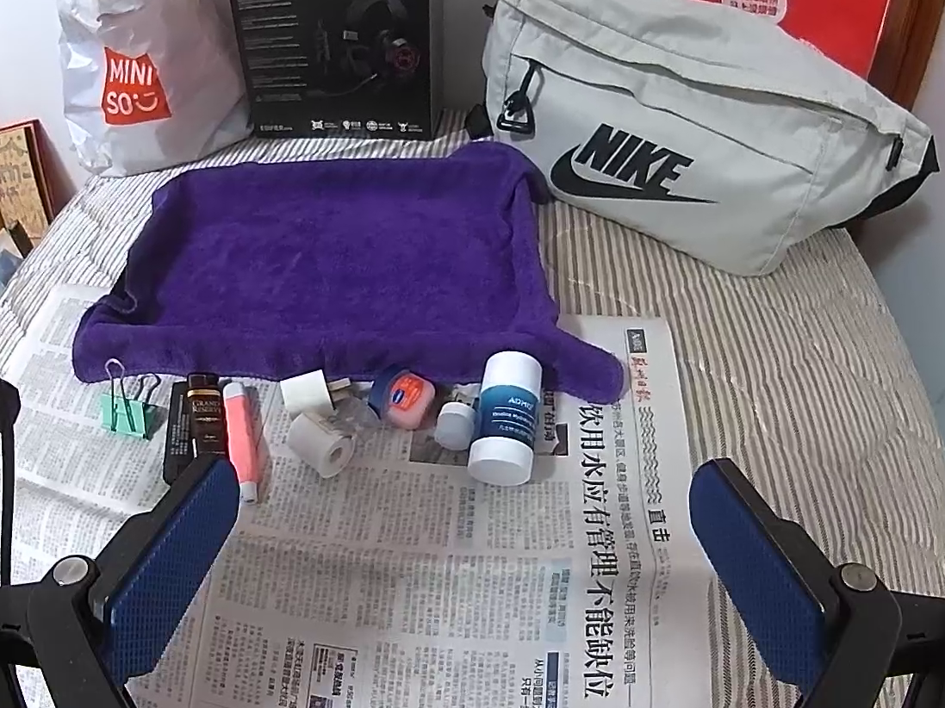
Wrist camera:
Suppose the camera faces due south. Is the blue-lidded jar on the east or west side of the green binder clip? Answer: west
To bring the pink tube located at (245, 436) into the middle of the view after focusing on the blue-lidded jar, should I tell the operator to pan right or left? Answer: left
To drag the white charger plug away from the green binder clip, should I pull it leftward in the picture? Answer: no
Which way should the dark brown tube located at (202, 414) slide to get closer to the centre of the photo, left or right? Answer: right
